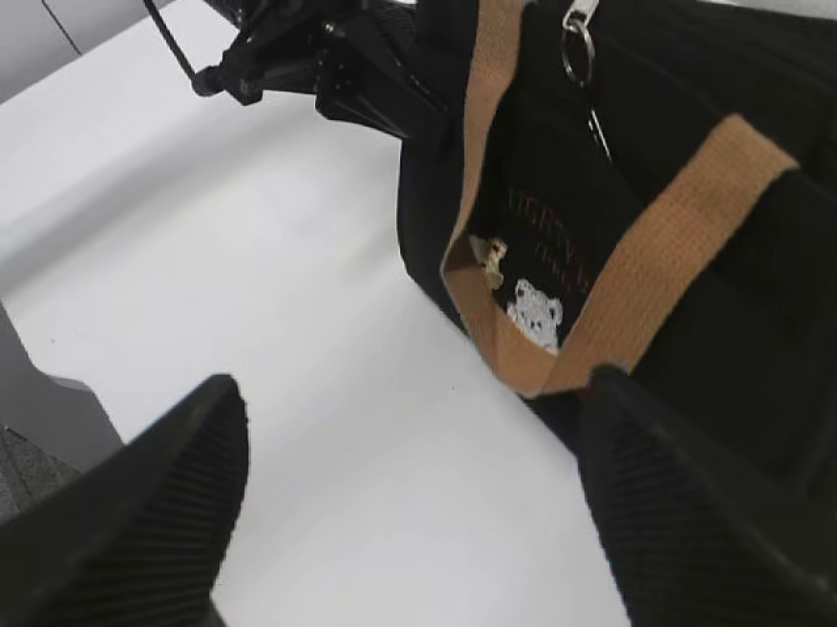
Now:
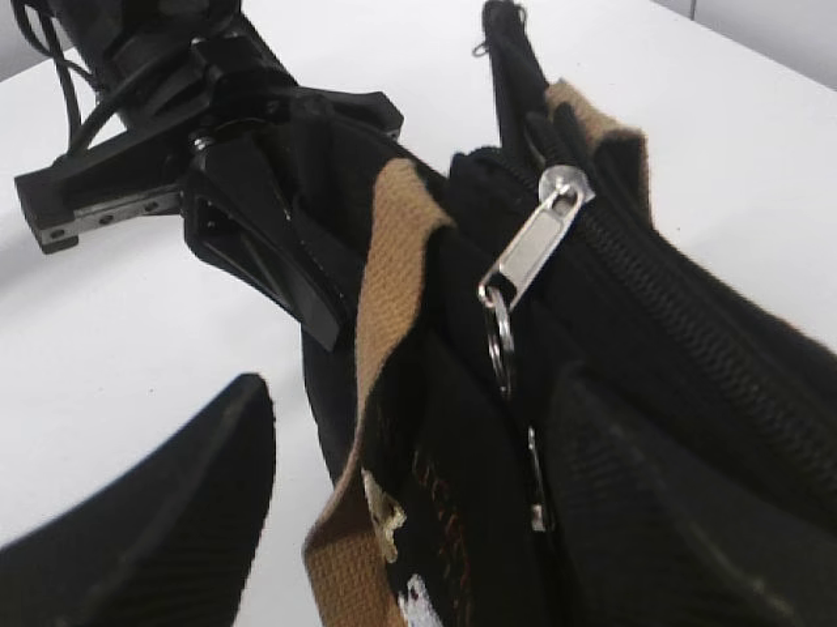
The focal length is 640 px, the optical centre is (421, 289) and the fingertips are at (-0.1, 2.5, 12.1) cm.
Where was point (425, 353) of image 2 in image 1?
[517, 109]
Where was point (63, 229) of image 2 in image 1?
[257, 83]
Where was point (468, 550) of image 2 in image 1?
[569, 232]
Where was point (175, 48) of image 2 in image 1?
out of view
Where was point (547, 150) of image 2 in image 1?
out of view
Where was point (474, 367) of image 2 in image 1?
[554, 94]
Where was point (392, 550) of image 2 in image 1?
[498, 277]
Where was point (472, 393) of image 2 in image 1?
[555, 118]
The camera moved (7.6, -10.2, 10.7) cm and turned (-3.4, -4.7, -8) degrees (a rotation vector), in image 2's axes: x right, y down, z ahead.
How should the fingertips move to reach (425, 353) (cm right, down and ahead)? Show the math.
In image 1: (517, 109)
Lens distortion: small
Corrected for the turn = (517, 109) rotated by (3.4, 4.7, 8) degrees = (602, 83)
Shift in y = 83 - 353 = -270 px
Pixels from centre = 83 - 289 = -206 px
Depth = (focal length * move down - pixels from centre * move ahead) / shift = (640 * (-10.2) - (-206) * 10.7) / (-270) = (-6528 - (-2204.2)) / (-270) = -4323.8 / (-270) = 16.0 cm
Right of the camera = (x - centre x) * depth / focal length = (425 - 421) * 16.0 / 640 = 0.1 cm
Down from the camera = (y - centre y) * depth / focal length = (353 - 289) * 16.0 / 640 = 1.6 cm
From the fingertips = (right, down, depth) - fingertips = (0.1, 1.6, 16.0) - (-0.1, 2.5, 12.1) = (0.2, -0.9, 3.9) cm
Would the fingertips close on that exact spot? no
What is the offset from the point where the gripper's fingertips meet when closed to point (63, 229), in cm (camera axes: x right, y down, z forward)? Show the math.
In image 1: (257, 83)
Lens distortion: small
Corrected for the turn = (257, 83) rotated by (3.4, 4.7, 8) degrees = (342, 26)
Shift in x = 342 - 63 = 279 px
Pixels from centre = 342 - 421 = -79 px
Depth = (focal length * move right - pixels from centre * move ahead) / shift = (640 * 7.6 - (-79) * 10.7) / 279 = (4864 - (-845.3)) / 279 = 5709.3 / 279 = 20.5 cm
Right of the camera = (x - centre x) * depth / focal length = (63 - 421) * 20.5 / 640 = -11.5 cm
Down from the camera = (y - centre y) * depth / focal length = (229 - 289) * 20.5 / 640 = -1.9 cm
From the fingertips = (right, down, depth) - fingertips = (-11.5, -1.9, 20.5) - (-0.1, 2.5, 12.1) = (-11.4, -4.4, 8.4) cm
Would the fingertips close on that exact spot? no
